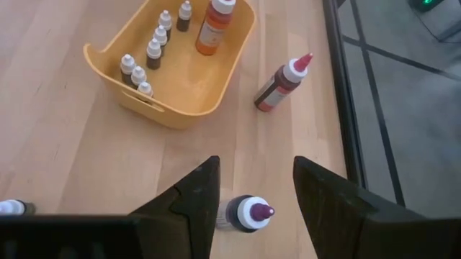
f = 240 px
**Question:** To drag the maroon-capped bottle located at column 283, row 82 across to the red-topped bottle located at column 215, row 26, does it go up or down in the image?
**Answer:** Up

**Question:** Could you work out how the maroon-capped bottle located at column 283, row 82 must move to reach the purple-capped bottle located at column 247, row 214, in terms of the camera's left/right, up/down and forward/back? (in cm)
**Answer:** 5 centimeters left / 14 centimeters down / 10 centimeters back

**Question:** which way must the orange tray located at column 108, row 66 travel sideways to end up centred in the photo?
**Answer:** Right

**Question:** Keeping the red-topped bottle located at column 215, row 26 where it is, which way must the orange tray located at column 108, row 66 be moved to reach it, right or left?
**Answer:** Right

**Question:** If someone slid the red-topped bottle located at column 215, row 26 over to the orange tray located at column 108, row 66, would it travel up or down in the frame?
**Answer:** Down

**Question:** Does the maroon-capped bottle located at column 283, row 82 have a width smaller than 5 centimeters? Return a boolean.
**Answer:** True

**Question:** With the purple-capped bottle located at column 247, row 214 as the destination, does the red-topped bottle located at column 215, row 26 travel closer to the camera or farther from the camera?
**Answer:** Closer

